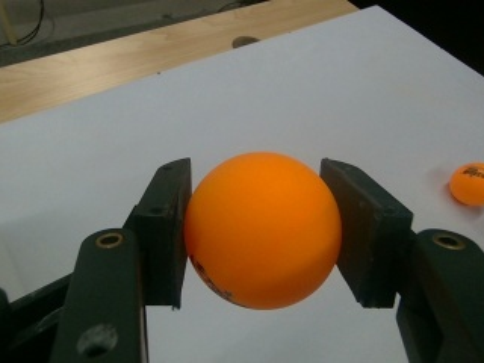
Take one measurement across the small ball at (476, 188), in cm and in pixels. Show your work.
Actual size ≈ 4.0 cm
Opposite edges: (476, 162), (476, 206)
Apparent size = 206 − 162 = 44 px
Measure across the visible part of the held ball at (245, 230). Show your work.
Actual size ≈ 4.3 cm
Opposite edges: (185, 230), (344, 230)
Apparent size = 344 − 185 = 159 px
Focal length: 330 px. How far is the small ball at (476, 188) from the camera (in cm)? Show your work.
Depth = focal length × actual size ÷ apparent size = 330 × 4.0 ÷ 44 = 30.0 cm
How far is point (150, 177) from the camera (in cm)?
28.0
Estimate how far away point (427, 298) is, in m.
0.07
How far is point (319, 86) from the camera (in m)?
0.38
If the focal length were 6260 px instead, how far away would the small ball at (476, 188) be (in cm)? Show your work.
Depth = focal length × actual size ÷ apparent size = 6260 × 4.0 ÷ 44 = 569.1 cm
